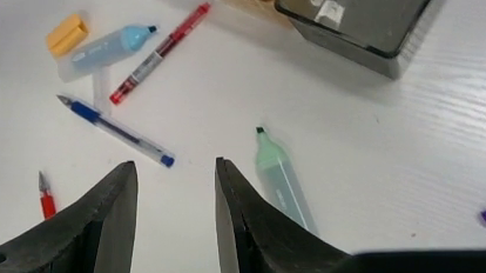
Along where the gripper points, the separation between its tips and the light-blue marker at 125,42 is 21.6 cm.
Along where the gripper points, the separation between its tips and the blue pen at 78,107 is 18.5 cm.
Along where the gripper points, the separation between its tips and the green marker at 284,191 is 7.8 cm.
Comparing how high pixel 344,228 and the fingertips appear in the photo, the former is lower.
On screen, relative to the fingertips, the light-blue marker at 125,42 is higher.
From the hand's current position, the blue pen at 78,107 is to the left.
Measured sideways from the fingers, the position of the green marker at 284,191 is 6.8 cm to the right.
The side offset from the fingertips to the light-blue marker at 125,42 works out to 5.0 cm to the left.
